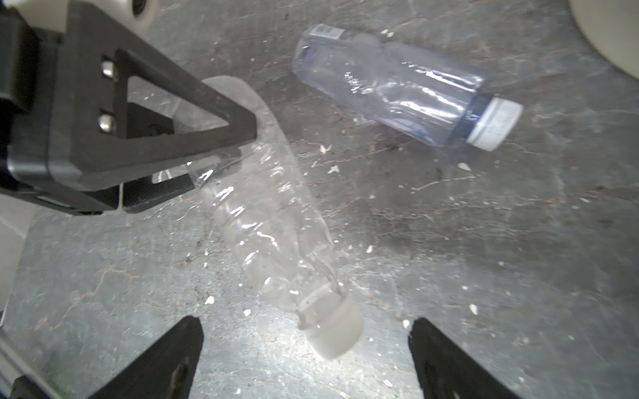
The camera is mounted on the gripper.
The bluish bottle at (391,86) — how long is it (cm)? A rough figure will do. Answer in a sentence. From one end to the other, the bluish bottle at (391,86) is roughly 18 cm.
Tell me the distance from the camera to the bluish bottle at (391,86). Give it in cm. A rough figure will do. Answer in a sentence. The bluish bottle at (391,86) appears at a camera distance of 17 cm.
